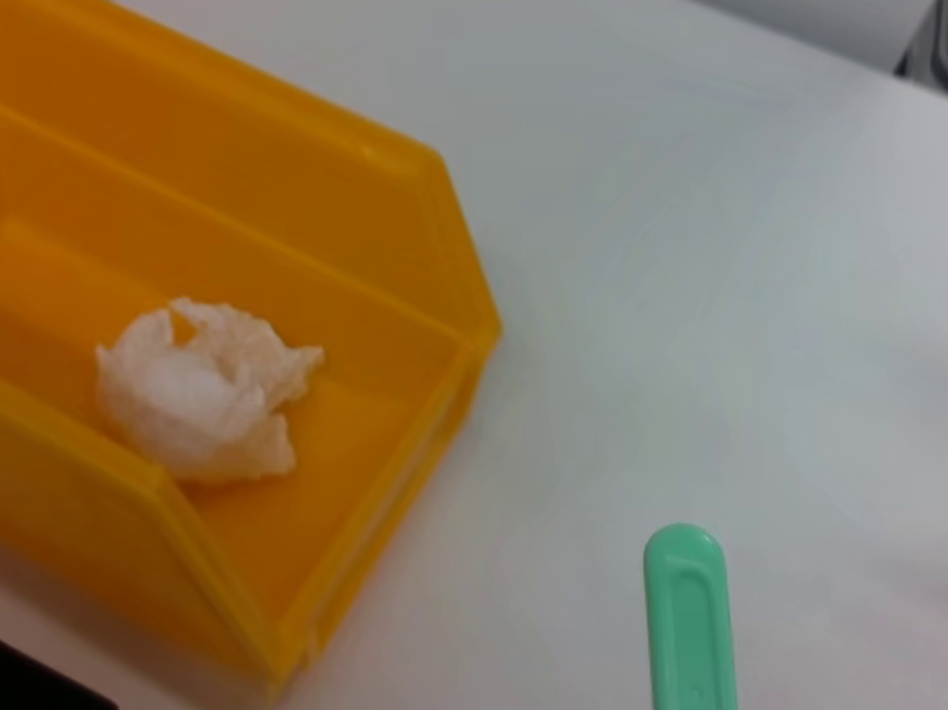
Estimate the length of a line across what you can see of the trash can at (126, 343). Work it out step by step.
True size ≈ 16.8 cm
Edges: (29, 556), (253, 69)
Apparent size = √((253 - 29)² + (556 - 69)²) = 536 px
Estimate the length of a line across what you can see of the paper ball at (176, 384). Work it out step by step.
True size ≈ 7.1 cm
Edges: (97, 363), (284, 413)
Apparent size = √((284 - 97)² + (413 - 363)²) = 194 px
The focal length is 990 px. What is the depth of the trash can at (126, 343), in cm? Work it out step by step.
Depth = focal length · true size / apparent size = 990 · 16.8 / 536 = 31.0 cm
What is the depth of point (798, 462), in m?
0.409
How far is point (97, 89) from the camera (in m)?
0.340
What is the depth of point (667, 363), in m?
0.431
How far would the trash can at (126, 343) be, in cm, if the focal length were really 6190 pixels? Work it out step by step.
Depth = focal length · true size / apparent size = 6190 · 16.8 / 536 = 194.0 cm
